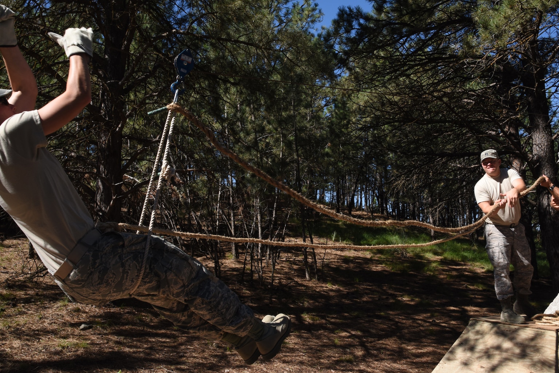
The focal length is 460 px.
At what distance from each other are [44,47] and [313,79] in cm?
358

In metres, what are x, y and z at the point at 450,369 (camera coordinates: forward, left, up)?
(4.55, -1.70, -1.82)

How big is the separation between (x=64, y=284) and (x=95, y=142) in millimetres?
4515

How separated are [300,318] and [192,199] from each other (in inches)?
101

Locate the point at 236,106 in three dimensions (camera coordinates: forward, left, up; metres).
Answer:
(7.24, 0.68, 1.26)

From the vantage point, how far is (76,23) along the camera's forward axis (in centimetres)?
648

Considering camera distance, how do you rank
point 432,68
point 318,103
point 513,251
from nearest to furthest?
point 513,251 → point 432,68 → point 318,103

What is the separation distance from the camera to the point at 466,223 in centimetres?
2181

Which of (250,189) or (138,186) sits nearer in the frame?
(138,186)

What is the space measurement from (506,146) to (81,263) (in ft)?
25.4

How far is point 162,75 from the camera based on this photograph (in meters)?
6.65

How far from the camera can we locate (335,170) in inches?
438

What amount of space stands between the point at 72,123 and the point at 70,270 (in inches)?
187

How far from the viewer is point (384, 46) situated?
7533 millimetres

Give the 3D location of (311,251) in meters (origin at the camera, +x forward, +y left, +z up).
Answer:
(11.25, -0.78, -1.58)

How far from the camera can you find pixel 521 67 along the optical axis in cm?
717

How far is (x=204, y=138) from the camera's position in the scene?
655cm

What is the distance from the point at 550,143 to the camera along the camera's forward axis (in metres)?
7.25

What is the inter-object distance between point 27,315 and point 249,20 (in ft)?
15.3

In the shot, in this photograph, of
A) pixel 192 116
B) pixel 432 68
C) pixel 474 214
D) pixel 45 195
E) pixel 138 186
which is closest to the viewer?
pixel 45 195

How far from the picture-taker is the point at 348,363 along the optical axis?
585 centimetres

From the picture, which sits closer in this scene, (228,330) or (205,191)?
(228,330)
